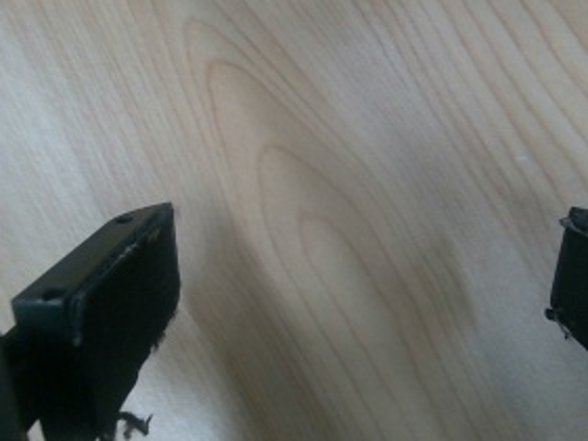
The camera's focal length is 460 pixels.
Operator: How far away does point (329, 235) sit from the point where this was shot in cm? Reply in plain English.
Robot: The camera is 12.3 centimetres from point (329, 235).
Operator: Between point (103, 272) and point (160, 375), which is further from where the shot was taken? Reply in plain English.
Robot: Point (160, 375) is the more distant one.
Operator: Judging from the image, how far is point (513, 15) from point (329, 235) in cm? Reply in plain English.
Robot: Just about 8.9 centimetres.
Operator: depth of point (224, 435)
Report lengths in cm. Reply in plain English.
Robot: Its depth is about 11.5 centimetres.
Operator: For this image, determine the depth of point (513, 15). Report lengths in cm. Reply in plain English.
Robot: I'd estimate 13.4 centimetres.
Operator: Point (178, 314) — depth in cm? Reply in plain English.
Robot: About 11.9 centimetres from the camera.
